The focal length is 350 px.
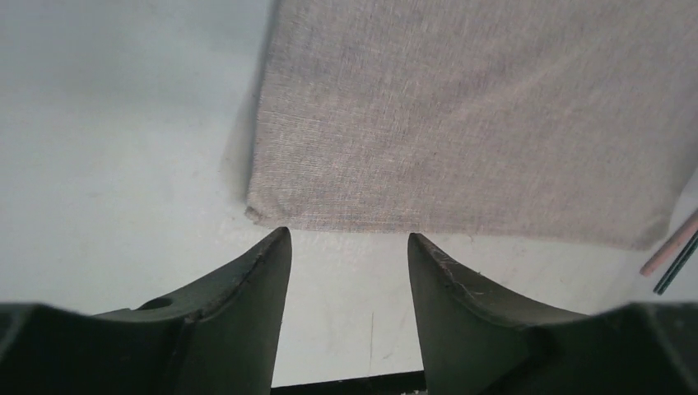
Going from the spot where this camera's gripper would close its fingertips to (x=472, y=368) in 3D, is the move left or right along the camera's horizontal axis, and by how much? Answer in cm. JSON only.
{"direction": "right", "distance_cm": 2.6}

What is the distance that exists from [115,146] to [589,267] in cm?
47.6

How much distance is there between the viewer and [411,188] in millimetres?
254

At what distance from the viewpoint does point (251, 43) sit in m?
0.177

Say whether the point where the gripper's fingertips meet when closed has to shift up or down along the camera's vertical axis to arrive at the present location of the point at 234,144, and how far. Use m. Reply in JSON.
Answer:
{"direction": "up", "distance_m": 0.048}

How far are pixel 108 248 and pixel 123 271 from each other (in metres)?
0.017

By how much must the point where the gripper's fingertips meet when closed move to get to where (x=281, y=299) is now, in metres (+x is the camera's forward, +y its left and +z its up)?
(-0.015, 0.025, -0.021)

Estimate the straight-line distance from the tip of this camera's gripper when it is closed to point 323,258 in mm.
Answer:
105

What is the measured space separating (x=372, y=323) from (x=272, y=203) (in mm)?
147

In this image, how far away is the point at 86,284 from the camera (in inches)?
7.53

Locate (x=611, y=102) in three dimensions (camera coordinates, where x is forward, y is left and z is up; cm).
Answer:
(30.6, -22.9, 8.5)

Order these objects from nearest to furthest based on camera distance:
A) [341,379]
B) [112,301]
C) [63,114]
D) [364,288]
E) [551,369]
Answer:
[551,369], [63,114], [112,301], [364,288], [341,379]

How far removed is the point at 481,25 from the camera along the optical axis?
22.4 cm

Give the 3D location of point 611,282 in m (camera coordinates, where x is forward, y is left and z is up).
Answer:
(0.451, -0.335, -0.108)

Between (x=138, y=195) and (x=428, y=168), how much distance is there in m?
0.182

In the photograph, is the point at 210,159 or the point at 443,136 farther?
the point at 443,136

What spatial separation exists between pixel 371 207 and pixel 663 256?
1.522ft

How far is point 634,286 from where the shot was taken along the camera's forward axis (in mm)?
487

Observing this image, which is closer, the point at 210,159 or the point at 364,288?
the point at 210,159

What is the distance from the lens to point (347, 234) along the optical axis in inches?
9.84

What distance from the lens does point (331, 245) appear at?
0.248 metres

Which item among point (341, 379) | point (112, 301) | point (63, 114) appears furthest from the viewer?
point (341, 379)

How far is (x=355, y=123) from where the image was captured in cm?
21.7

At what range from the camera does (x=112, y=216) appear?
0.183 meters

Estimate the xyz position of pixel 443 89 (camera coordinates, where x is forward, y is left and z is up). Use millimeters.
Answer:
(232, -61, 72)

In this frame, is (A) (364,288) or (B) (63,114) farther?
(A) (364,288)

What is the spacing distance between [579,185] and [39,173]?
40.4cm
